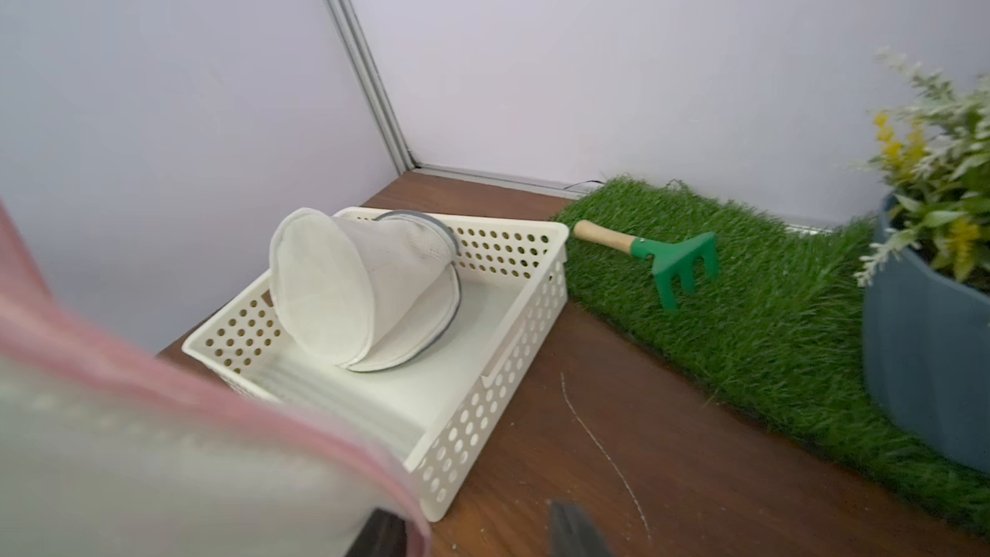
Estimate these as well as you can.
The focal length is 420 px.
The fingertips would come level with the white perforated basket near <391, 409> after a forward move of 0.259 m.
Compared with the fingertips, the white perforated basket near <391, 409> sits off to the side by 0.069 m left.
